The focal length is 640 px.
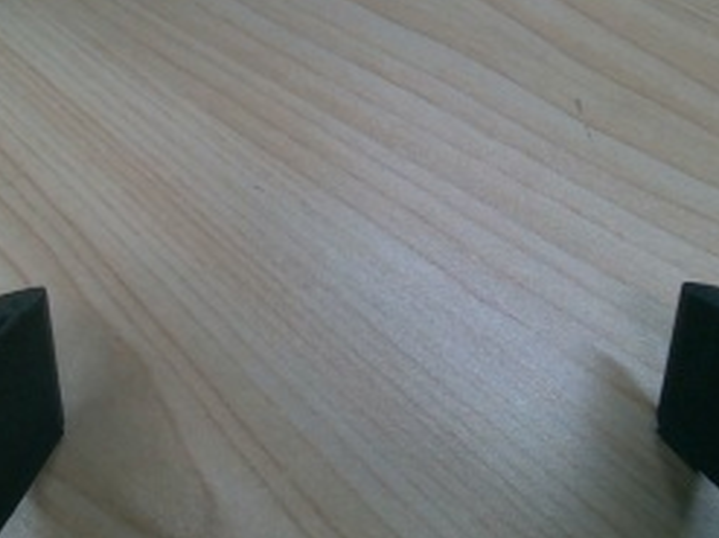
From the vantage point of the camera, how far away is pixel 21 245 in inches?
4.15

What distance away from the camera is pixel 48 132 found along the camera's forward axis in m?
0.117

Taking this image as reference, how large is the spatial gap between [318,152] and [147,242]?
3.6 cm

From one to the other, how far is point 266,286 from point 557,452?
0.170 feet

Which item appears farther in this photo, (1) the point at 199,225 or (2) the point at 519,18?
(2) the point at 519,18

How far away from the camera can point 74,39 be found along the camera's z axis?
12.8 centimetres

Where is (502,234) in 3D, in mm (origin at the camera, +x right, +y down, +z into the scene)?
(25, -6, 114)

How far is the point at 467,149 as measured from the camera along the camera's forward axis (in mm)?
122

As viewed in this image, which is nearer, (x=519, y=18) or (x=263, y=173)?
(x=263, y=173)

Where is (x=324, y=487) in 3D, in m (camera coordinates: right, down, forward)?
(-0.005, 0.032, 0.092)

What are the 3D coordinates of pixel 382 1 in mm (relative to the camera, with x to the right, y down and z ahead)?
(5, -59, 139)

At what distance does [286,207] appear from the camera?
113 mm

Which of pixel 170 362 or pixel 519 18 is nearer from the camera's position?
pixel 170 362

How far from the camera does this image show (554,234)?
11.5cm

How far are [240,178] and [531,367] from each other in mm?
60

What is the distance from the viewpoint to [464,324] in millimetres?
106

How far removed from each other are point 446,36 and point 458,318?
0.210 ft

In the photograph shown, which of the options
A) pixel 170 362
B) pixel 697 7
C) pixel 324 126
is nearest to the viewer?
pixel 170 362

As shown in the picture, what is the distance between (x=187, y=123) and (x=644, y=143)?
88 millimetres

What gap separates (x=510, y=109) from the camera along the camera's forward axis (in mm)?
127

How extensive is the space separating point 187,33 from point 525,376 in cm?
9.6

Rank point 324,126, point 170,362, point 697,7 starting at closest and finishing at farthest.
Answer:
point 170,362, point 324,126, point 697,7

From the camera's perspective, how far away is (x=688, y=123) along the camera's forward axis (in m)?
0.129
